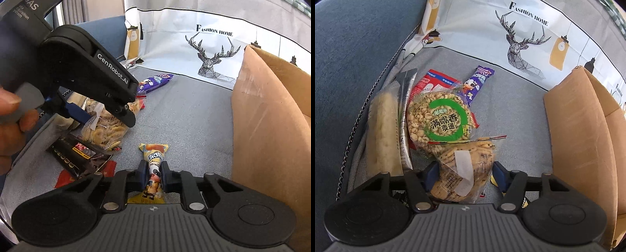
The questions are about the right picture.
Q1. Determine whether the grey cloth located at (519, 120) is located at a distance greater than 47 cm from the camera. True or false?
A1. false

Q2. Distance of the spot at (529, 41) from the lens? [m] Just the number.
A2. 0.344

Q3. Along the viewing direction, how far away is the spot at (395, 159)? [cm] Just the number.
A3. 14.4

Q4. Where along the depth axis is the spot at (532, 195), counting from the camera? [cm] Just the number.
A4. 19.3

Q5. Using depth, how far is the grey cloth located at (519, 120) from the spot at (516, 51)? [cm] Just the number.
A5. 23.9

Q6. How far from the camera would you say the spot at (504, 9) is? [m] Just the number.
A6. 0.291

